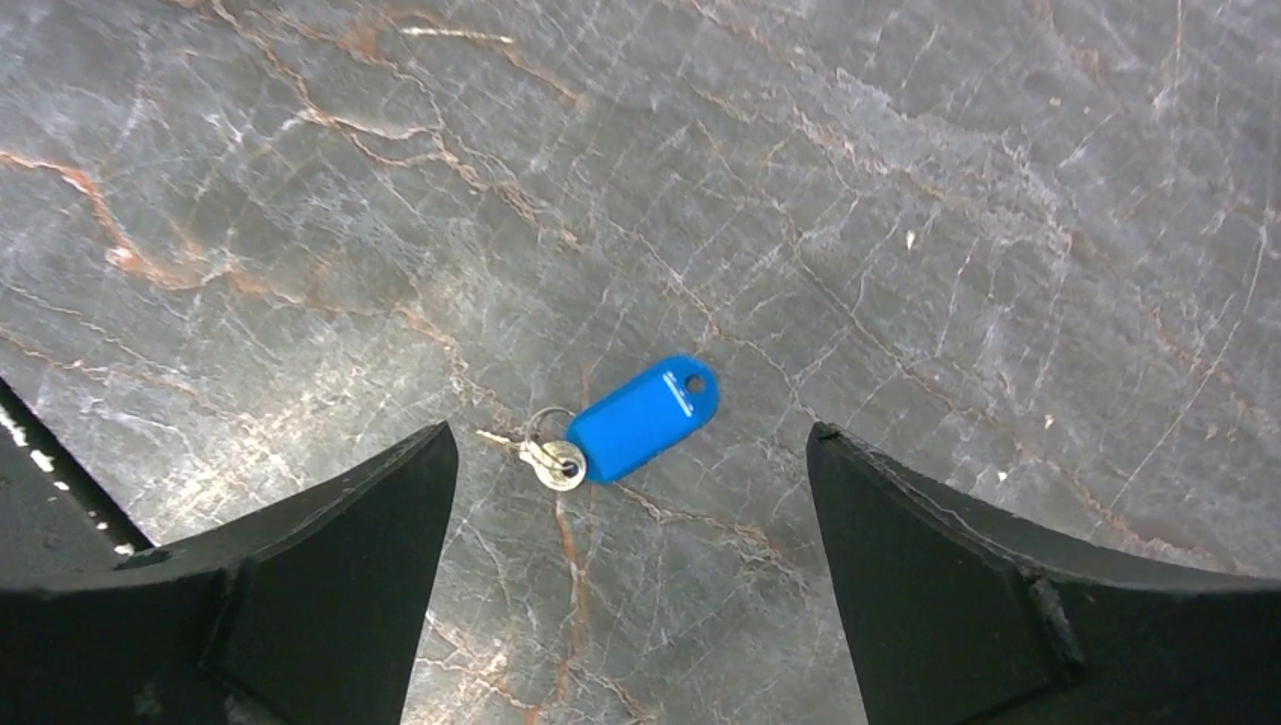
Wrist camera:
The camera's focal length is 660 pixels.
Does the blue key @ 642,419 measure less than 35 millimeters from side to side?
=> Yes.
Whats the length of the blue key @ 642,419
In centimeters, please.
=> About 4.4 centimeters.
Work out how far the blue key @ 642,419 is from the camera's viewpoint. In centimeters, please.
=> About 18.6 centimeters.
